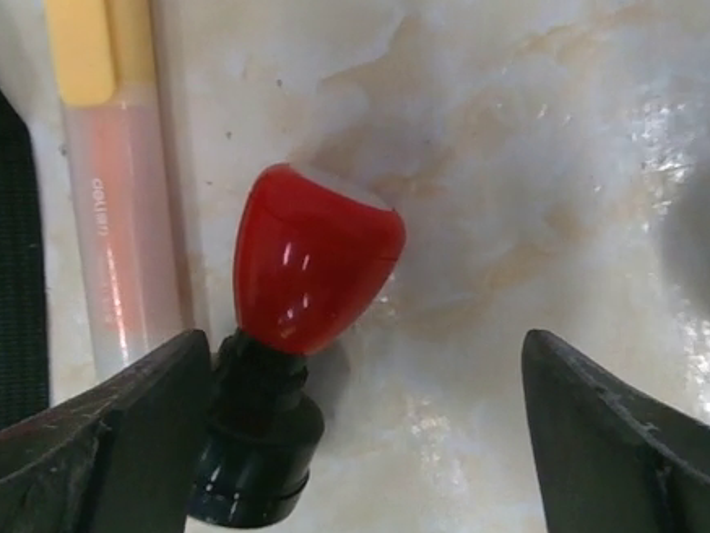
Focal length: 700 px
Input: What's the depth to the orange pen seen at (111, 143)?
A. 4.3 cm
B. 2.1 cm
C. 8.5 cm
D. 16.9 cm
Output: D
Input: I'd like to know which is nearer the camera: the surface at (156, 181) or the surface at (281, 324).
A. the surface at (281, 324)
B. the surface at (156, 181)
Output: A
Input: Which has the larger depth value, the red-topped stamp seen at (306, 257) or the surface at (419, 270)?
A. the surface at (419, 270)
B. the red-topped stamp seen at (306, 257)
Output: A
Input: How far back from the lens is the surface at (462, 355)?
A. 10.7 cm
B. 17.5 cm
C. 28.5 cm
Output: B
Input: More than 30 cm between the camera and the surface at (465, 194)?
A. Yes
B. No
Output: B
